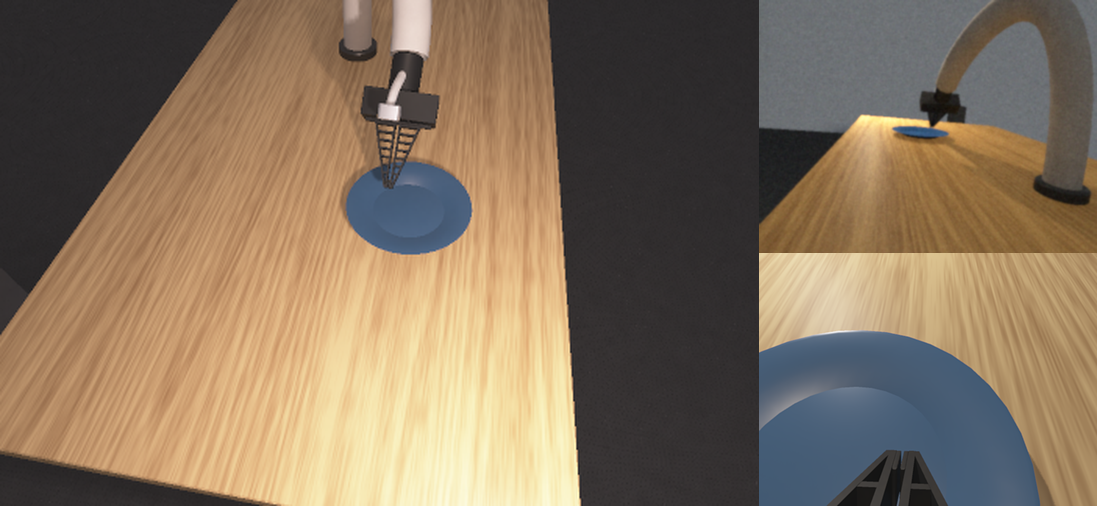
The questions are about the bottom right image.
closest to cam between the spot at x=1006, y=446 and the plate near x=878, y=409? the spot at x=1006, y=446
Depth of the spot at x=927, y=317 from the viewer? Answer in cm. ~23.8cm
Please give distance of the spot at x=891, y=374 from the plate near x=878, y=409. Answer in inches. ~1.1in
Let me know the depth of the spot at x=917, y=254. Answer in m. ~0.314m
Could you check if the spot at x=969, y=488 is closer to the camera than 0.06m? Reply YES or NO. NO
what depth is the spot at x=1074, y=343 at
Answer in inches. ~8.8in
